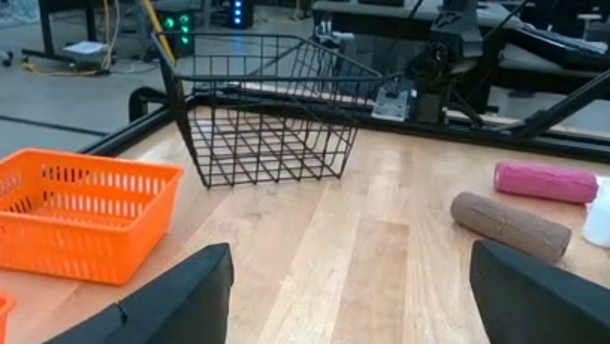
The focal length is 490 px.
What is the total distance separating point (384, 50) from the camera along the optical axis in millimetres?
1255

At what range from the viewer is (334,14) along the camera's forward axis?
109.6 centimetres

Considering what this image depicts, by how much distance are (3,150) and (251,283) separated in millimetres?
2666

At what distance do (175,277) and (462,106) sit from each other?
2.448ft

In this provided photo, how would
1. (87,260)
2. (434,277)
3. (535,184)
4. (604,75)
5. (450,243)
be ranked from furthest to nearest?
(604,75), (535,184), (450,243), (434,277), (87,260)

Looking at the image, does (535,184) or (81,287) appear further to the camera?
(535,184)

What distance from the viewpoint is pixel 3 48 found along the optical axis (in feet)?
13.57

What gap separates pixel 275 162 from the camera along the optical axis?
0.59 metres

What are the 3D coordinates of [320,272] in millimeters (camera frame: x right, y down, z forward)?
(13, 82, 393)

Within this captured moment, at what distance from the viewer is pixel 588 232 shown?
475 mm

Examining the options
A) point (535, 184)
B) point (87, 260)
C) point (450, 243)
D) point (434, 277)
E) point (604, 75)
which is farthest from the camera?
point (604, 75)

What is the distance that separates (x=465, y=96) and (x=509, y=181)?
1.704 ft

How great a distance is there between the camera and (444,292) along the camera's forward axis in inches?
15.06

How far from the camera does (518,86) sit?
1046mm

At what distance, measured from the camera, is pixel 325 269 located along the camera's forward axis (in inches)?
15.68

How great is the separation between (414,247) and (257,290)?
0.15 metres

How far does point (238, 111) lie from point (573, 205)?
451mm

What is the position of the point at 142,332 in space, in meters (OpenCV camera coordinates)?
(-0.022, 0.022, 0.065)

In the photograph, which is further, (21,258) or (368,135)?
(368,135)

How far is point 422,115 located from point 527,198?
0.22 m

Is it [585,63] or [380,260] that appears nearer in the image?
[380,260]

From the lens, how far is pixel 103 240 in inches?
12.98

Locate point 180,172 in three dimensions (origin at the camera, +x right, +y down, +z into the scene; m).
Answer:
(-0.106, 0.001, 0.414)
